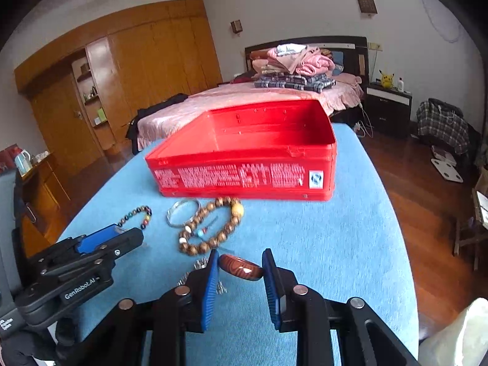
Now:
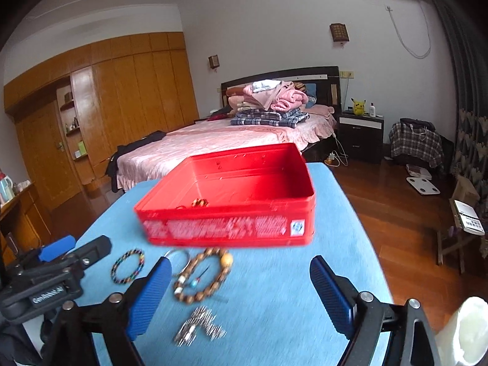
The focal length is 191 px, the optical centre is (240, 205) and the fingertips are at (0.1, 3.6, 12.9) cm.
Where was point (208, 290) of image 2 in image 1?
[213, 240]
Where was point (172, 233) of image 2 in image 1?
[183, 183]
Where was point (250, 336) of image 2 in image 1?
[253, 295]
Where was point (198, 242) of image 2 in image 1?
[210, 192]
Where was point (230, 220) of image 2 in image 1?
[242, 167]
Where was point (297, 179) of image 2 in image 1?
[318, 132]
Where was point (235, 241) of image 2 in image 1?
[248, 191]
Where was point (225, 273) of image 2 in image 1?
[234, 224]
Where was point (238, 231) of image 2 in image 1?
[252, 180]
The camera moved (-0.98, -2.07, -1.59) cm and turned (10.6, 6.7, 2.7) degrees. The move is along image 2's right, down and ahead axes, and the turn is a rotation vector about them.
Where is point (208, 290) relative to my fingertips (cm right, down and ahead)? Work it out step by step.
Match in image 1: (213, 240)
Lens distortion: too large to triangulate
Estimated depth ≈ 18.6 cm
Right of the camera ≈ -3.5 cm
Down from the camera ≈ 8.9 cm
From the fingertips = (right, down, depth) − fingertips = (-3.5, 8.9, 18.6) − (0.1, 3.6, 12.9) = (-3.6, 5.3, 5.7) cm
Between the fingers? no
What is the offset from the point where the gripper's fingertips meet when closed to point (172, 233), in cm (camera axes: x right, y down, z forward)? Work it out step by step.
Match in image 1: (183, 183)
Lens distortion: too large to triangulate
Estimated depth ≈ 25.0 cm
Right of the camera ≈ -9.4 cm
Down from the camera ≈ 3.9 cm
From the fingertips = (right, down, depth) − fingertips = (-9.4, 3.9, 25.0) − (0.1, 3.6, 12.9) = (-9.5, 0.3, 12.1) cm
Between the fingers? no
